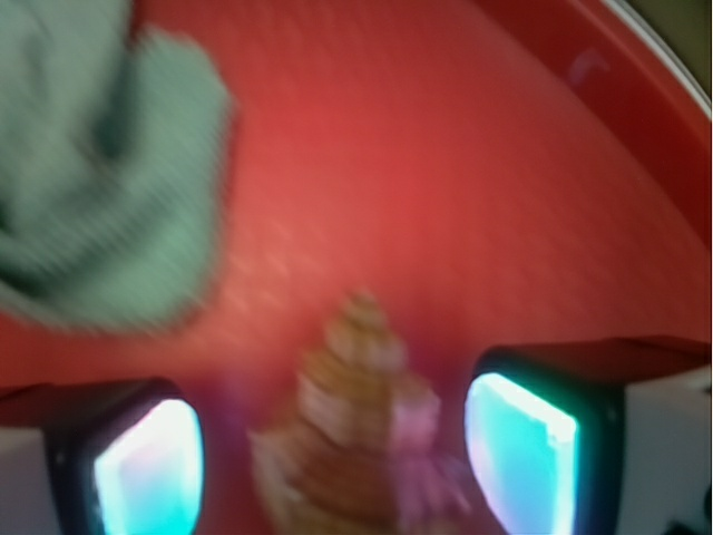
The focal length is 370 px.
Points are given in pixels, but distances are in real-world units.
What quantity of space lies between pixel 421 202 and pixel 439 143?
0.017 m

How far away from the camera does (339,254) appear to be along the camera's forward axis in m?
0.088

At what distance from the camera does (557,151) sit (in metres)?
0.098

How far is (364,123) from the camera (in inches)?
3.72

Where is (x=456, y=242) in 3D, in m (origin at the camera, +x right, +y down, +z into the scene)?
(0.029, -0.008, 0.091)

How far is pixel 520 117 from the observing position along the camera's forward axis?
0.098 meters

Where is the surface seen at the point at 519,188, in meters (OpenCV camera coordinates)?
(0.048, -0.022, 0.095)

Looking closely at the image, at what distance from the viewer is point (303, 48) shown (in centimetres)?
9.6

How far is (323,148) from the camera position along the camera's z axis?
9.2 cm

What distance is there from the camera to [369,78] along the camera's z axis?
9.7 centimetres

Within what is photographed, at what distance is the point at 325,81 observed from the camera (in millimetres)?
96

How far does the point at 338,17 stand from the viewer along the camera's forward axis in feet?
0.324

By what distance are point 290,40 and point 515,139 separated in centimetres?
6.6

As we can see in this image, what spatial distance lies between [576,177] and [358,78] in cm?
6.5

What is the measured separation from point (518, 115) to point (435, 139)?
0.085 ft

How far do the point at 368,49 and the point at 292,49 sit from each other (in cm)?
2.1

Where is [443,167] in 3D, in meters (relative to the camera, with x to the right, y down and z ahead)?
(0.027, -0.027, 0.094)

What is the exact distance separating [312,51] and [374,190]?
4.2 cm
